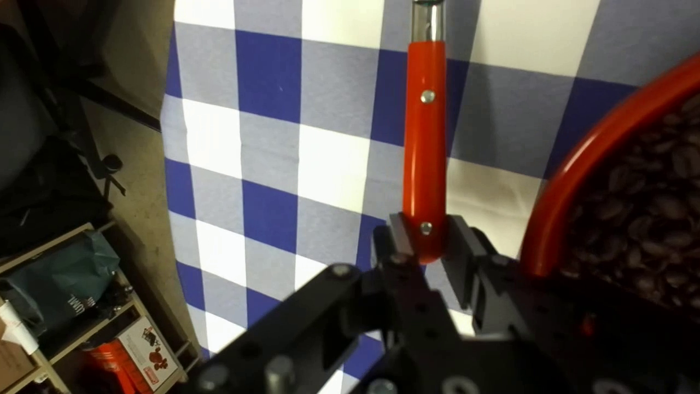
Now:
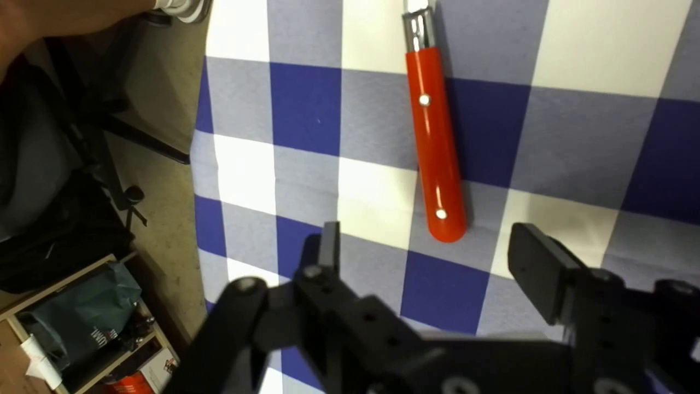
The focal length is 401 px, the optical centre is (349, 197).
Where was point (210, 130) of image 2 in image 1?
[179, 94]
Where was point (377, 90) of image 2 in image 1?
[334, 61]
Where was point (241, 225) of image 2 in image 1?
[210, 188]
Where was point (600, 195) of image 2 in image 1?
[526, 164]
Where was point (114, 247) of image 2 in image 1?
[91, 216]
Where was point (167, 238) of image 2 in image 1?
[145, 209]
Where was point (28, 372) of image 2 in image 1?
[4, 337]
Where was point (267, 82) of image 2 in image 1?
[233, 49]
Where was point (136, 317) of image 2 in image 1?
[115, 285]
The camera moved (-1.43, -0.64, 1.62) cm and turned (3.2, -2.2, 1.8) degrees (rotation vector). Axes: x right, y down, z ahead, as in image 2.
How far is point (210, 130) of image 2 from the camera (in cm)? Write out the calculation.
In image 1: (179, 94)
Lens distortion: small
Corrected for the turn = (179, 94) rotated by (-3.2, 2.2, -1.8) degrees = (196, 124)
Shift in x = 196 − 210 = -14 px
Pixels from centre = 196 − 349 = -153 px
Depth = (focal length × move right − pixels from centre × move ahead) / shift = (401 × (-1.43) − (-153) × 1.62) / (-14) = (-573.43 − (-247.86)) / (-14) = -325.57 / (-14) = 23.3 cm
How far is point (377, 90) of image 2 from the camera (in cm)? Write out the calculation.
In image 1: (334, 61)
Lens distortion: small
Corrected for the turn = (334, 61) rotated by (-3.2, 2.2, -1.8) degrees = (346, 86)
Shift in x = 346 − 377 = -31 px
Pixels from centre = 346 − 349 = -3 px
Depth = (focal length × move right − pixels from centre × move ahead) / shift = (401 × (-1.43) − (-3) × 1.62) / (-31) = (-573.43 − (-4.86)) / (-31) = -568.57 / (-31) = 18.3 cm
